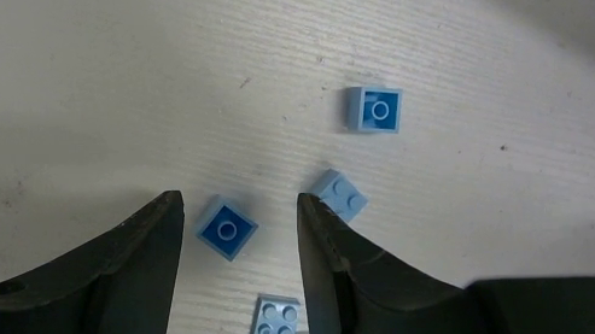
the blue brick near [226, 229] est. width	1.7cm
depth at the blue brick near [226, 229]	16.2cm
